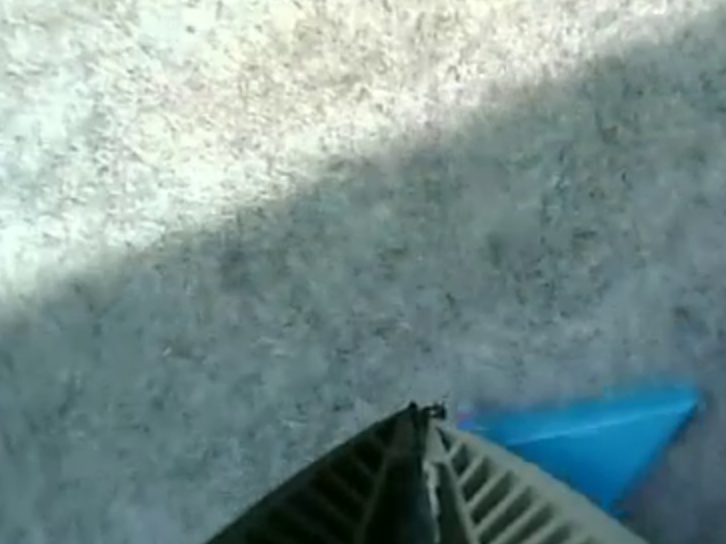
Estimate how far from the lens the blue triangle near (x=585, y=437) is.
5.1 in

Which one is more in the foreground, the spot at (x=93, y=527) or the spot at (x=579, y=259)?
the spot at (x=579, y=259)

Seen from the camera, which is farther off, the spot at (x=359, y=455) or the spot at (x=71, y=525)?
the spot at (x=71, y=525)

